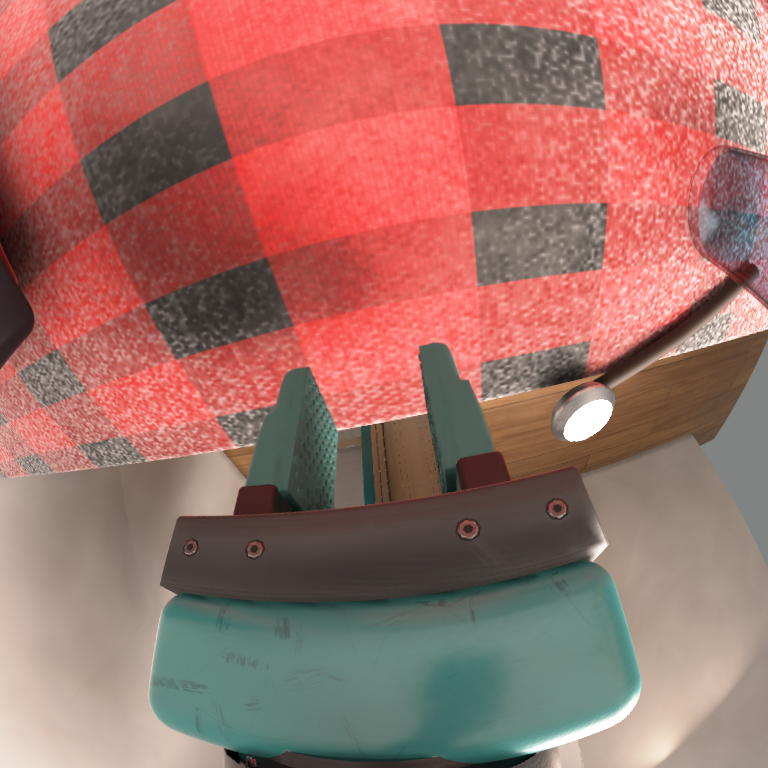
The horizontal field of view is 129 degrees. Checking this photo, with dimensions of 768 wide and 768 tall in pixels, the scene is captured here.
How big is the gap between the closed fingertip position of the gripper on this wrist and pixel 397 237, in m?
0.069

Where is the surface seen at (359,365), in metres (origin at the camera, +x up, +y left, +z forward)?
(0.010, 0.013, 0.183)

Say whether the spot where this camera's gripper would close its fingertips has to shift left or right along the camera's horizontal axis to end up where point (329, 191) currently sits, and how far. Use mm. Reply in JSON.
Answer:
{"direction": "left", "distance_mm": 18}

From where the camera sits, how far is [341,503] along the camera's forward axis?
2.926ft

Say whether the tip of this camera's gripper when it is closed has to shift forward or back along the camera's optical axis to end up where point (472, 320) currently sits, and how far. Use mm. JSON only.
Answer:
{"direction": "forward", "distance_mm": 38}

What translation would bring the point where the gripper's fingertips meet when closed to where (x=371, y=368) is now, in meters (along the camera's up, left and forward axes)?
(0.012, 0.003, 0.054)

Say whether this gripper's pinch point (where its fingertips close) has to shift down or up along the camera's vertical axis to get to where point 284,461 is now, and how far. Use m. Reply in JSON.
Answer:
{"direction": "down", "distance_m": 0.017}

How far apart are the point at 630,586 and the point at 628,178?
1846mm

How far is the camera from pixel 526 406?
1.277 meters

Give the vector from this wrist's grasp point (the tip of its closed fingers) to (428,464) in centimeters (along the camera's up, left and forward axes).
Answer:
(-15.4, -9.1, 52.4)

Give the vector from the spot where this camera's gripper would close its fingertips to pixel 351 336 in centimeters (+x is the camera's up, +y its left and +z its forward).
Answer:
(2.8, 1.2, 4.0)

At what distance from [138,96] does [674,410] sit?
222.5cm

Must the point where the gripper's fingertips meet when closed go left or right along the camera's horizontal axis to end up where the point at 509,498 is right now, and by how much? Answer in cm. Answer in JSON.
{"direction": "right", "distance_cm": 2.8}

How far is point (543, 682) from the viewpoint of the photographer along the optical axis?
3.4cm

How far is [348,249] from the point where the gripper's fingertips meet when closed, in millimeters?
64

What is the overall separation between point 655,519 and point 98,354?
2.172 metres

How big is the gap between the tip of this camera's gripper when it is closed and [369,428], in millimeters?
633

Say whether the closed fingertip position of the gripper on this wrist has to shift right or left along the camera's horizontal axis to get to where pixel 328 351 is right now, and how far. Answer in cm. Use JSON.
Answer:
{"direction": "left", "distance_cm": 2.5}

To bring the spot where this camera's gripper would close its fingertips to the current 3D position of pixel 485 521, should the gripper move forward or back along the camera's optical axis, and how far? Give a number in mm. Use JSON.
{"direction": "back", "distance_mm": 73}

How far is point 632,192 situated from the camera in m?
0.122
